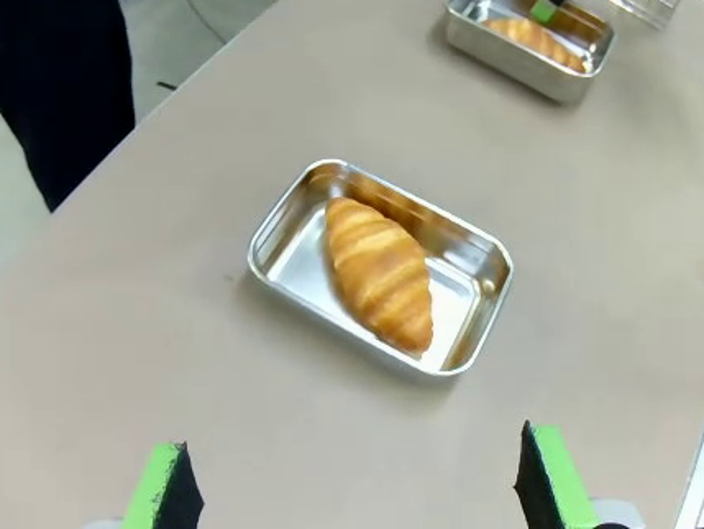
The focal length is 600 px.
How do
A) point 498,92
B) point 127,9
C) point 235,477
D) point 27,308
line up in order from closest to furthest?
1. point 235,477
2. point 27,308
3. point 498,92
4. point 127,9

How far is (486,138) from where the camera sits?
1.916 feet

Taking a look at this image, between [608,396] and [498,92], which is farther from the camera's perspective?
[498,92]

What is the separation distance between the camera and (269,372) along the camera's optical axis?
446 millimetres

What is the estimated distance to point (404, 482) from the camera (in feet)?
1.370

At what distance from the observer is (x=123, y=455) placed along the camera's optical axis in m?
0.399

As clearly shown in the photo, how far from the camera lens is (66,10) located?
0.577 meters

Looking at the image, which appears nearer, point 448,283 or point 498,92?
point 448,283

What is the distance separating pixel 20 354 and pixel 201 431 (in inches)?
6.41

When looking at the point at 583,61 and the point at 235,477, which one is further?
the point at 583,61

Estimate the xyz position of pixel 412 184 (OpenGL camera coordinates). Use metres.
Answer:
(0.056, 0.074, -0.545)

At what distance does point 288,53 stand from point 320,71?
0.044m

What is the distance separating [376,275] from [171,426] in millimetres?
191

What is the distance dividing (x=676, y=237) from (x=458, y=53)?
0.314 meters

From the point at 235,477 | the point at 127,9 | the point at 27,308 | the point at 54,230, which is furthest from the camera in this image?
the point at 127,9

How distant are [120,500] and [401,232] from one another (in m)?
0.295

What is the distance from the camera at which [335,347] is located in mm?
462

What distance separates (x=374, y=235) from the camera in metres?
0.461

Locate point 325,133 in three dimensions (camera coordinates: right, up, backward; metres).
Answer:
(-0.025, 0.125, -0.560)

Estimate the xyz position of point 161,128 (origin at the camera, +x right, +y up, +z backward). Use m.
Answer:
(-0.182, 0.130, -0.541)

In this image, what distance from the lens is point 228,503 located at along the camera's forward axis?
1.296ft

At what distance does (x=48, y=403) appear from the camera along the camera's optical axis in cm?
40.8

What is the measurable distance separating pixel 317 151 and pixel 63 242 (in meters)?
0.245
